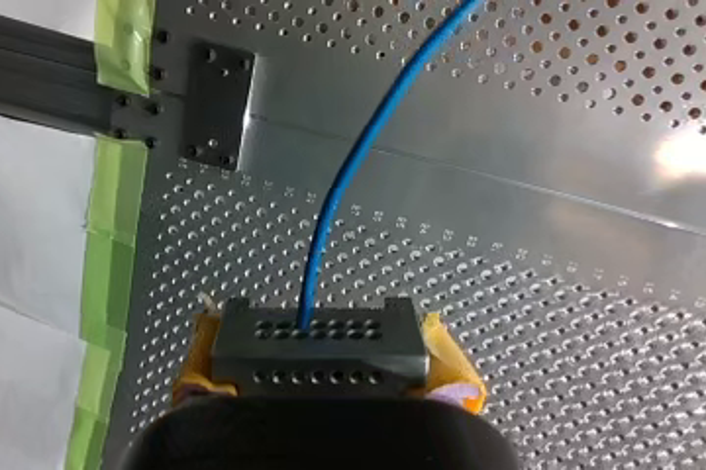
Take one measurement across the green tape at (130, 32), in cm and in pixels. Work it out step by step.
Real span ≈ 4.7 cm
Edges: (95, 44), (150, 48)
Span in pixels = √((150 - 95)² + (48 - 44)²) = 55 px
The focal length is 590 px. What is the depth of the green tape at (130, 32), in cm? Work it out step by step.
Distance = focal length × real span / span in pixels = 590 × 4.7 / 55 = 50.4 cm
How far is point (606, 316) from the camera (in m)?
0.48
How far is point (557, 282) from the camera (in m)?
0.48
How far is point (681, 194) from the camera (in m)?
0.44
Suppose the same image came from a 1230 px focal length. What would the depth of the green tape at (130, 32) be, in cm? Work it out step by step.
Distance = focal length × real span / span in pixels = 1230 × 4.7 / 55 = 105.1 cm
